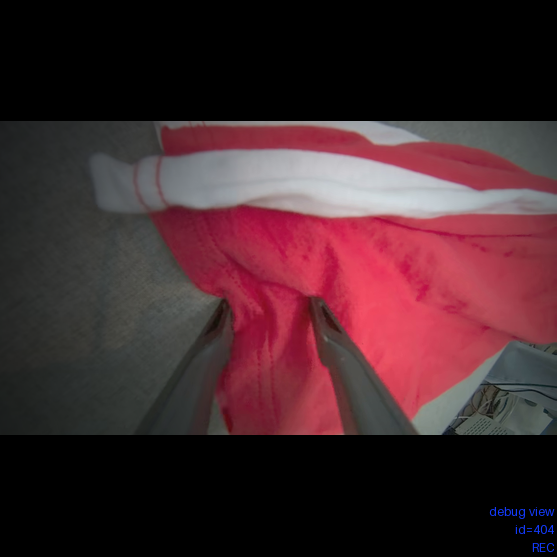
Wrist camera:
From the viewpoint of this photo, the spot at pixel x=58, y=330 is 7.4 cm away.
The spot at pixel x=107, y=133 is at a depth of 7.4 cm.
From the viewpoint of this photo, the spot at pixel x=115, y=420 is 8.4 cm away.
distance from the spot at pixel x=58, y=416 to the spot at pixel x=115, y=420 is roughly 2.0 cm
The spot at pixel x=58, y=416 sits 7.6 cm from the camera.
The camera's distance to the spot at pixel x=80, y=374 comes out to 7.8 cm.
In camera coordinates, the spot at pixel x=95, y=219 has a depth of 7.5 cm.
